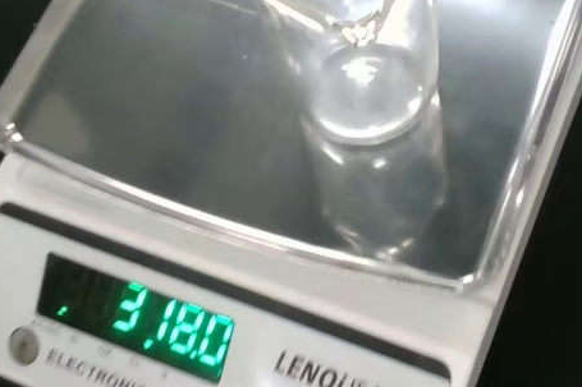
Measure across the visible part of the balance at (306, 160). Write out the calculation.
Real size ~ 18.7 cm
Opposite edges: (21, 57), (526, 239)
Size in pixels = sqrt((526 - 21)**2 + (239 - 57)**2) = 537 px
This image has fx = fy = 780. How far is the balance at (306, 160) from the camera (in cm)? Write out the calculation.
Depth = focal length * real size / size in pixels = 780 * 18.7 / 537 = 27.2 cm
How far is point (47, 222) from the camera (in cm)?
28.7
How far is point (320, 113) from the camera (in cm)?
26.9
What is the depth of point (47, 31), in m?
0.28
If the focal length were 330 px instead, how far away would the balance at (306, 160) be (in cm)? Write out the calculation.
Depth = focal length * real size / size in pixels = 330 * 18.7 / 537 = 11.5 cm
